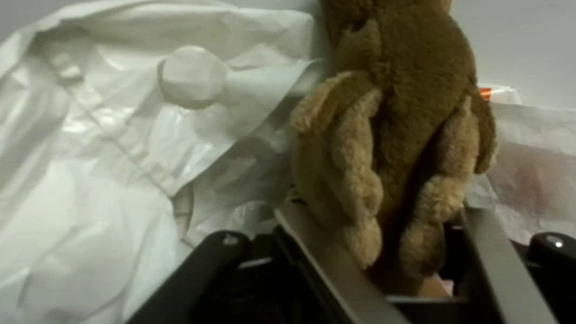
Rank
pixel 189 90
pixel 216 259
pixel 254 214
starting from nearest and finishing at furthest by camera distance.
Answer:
pixel 216 259 → pixel 189 90 → pixel 254 214

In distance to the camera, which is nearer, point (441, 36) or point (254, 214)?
point (441, 36)

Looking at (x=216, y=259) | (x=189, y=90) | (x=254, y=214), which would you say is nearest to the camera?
(x=216, y=259)

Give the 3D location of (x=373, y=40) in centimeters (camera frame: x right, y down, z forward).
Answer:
(2.5, -3.6, 11.6)

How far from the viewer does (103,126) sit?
0.112m

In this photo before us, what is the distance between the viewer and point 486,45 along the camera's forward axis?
165 mm

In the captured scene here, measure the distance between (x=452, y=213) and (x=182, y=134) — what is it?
8.8 centimetres

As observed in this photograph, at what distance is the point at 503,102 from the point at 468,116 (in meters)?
0.062

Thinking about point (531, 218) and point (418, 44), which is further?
point (531, 218)

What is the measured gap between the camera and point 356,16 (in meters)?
0.127

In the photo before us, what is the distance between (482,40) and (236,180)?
118mm

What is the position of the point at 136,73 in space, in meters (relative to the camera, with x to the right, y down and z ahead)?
(-0.045, -0.027, 0.118)

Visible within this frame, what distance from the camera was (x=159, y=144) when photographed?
12.5 centimetres

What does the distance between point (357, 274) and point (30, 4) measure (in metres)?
0.188

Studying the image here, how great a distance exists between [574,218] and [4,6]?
278 mm

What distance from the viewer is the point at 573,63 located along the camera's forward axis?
0.164m

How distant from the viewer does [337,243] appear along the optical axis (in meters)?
0.109

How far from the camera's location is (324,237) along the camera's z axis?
4.36 inches

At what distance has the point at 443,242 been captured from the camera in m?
0.122

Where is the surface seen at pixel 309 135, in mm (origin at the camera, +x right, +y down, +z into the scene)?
(6, -8, 113)

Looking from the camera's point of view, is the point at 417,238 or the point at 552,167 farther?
the point at 552,167

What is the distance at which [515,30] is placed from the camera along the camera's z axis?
162mm

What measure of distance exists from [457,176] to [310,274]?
2.17 inches
